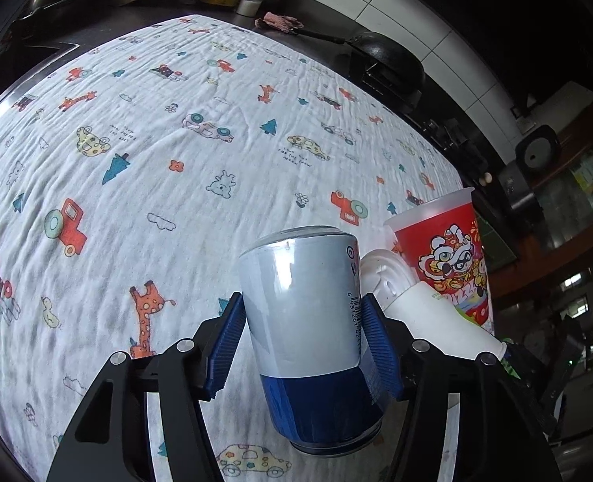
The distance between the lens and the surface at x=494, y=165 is 97 cm.
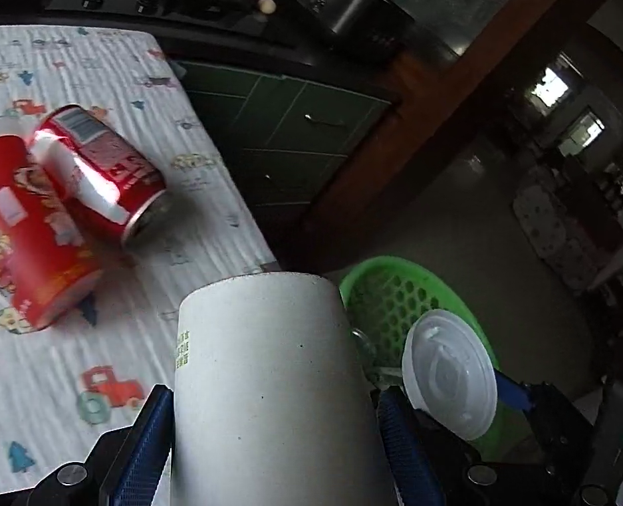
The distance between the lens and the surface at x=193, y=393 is 10 cm.
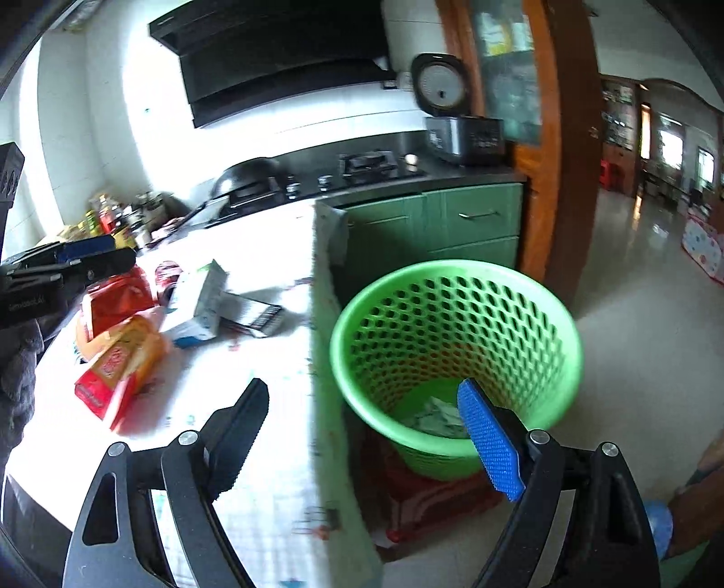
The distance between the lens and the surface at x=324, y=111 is 100 cm.
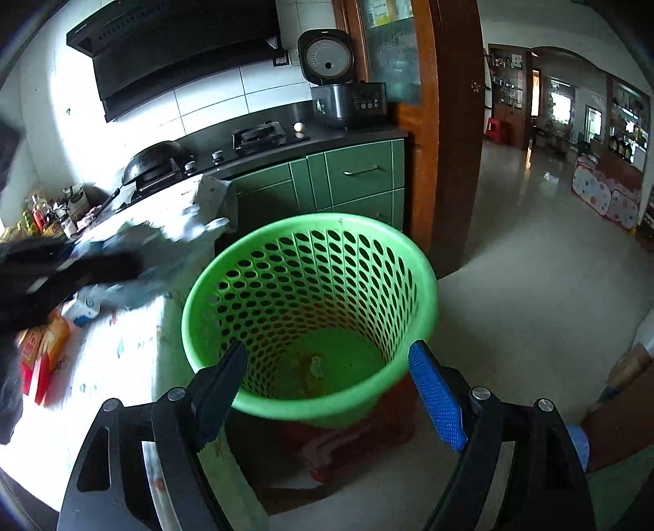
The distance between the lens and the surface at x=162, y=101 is 77 cm.
